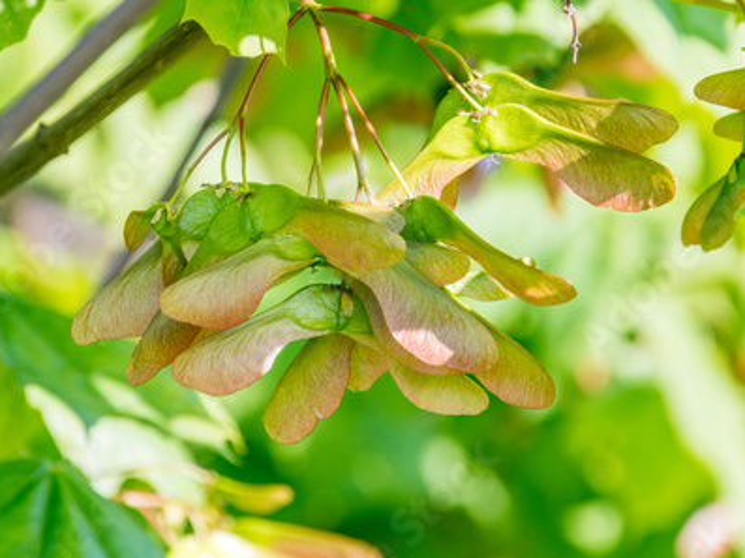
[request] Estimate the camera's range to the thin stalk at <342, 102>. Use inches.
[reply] 13.7 inches
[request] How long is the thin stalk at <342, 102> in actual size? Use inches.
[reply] 1.8 inches
